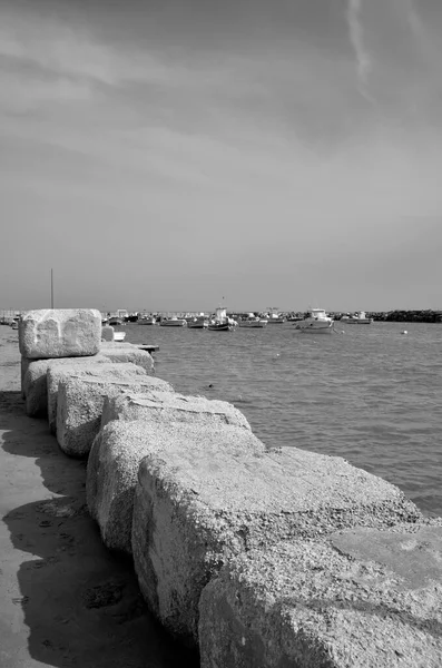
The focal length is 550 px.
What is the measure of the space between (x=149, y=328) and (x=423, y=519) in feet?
240

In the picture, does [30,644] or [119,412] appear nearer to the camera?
[30,644]

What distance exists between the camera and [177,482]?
2.36 metres

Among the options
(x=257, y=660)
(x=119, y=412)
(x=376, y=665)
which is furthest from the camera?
(x=119, y=412)

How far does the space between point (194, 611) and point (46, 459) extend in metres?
3.08

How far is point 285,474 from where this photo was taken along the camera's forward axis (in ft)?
8.59

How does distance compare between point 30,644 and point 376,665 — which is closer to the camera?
point 376,665

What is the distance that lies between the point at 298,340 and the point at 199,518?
43.4 m

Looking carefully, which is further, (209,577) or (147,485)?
(147,485)

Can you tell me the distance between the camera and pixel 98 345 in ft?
24.8

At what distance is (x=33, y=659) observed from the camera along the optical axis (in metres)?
2.19

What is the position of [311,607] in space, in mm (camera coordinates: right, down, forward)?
(251, 761, 1529)

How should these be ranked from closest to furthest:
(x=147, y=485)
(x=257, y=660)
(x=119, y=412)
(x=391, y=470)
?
(x=257, y=660)
(x=147, y=485)
(x=119, y=412)
(x=391, y=470)

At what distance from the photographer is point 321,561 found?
71.6 inches

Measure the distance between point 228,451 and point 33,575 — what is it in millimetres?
1187

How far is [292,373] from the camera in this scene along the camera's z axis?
1709cm

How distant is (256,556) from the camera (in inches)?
72.9

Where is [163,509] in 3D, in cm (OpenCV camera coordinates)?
(-24, 74, 232)

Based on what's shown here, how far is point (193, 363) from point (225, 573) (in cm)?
1903

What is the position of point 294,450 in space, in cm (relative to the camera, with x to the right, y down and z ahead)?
(42, 66, 312)

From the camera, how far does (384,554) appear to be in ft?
6.13

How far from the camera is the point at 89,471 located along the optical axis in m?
3.66

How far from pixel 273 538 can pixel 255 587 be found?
485mm
